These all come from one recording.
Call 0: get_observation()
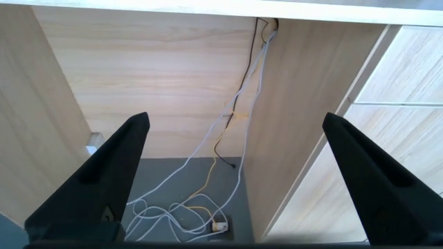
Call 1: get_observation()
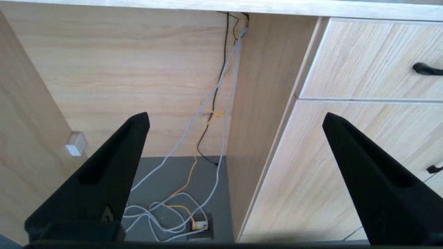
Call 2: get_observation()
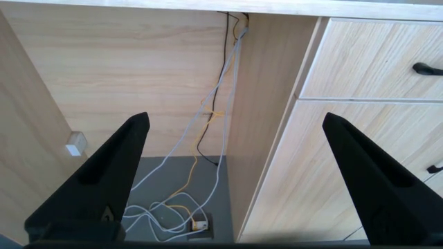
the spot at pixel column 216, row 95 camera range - 90 cm
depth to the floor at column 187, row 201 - 104 cm
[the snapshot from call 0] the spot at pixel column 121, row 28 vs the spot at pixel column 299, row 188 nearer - the spot at pixel column 299, row 188
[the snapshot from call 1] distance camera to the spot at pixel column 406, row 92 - 39 cm
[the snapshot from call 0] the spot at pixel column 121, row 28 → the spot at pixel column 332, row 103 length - 64 cm
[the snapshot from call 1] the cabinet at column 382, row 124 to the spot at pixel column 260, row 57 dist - 29 cm
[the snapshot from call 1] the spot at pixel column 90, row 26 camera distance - 70 cm
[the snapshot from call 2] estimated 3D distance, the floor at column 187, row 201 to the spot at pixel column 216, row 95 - 50 cm
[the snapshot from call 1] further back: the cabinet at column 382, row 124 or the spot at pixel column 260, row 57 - the spot at pixel column 260, row 57
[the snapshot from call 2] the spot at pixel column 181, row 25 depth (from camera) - 71 cm
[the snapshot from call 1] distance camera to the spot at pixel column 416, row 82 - 37 cm
